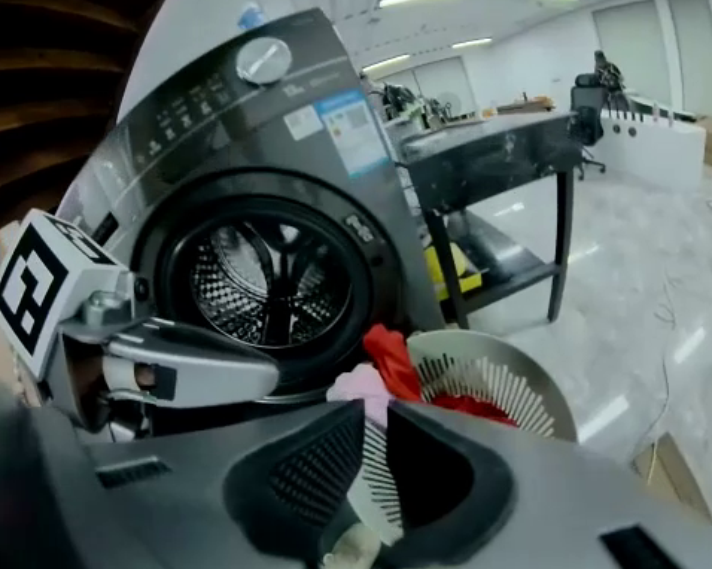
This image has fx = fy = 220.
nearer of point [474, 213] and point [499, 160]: point [499, 160]
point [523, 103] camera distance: 232.2 cm
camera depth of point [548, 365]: 70.3 cm
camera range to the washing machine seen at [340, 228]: 33.2 cm
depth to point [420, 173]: 43.9 cm
